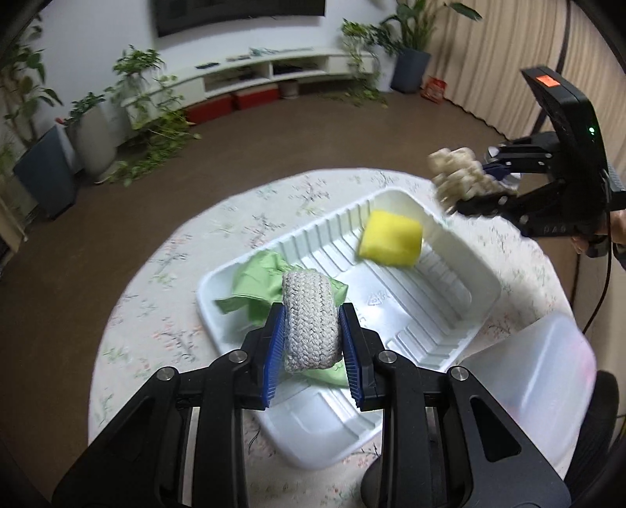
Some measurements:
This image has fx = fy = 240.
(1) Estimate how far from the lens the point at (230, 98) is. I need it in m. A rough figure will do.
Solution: 1.41 m
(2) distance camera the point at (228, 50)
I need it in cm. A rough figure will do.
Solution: 124 cm
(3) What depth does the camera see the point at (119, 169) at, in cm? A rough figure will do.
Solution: 108 cm
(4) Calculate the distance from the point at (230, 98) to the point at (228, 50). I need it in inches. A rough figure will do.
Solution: 16 in
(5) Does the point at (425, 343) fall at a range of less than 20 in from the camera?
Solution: yes
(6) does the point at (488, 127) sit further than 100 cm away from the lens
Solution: yes
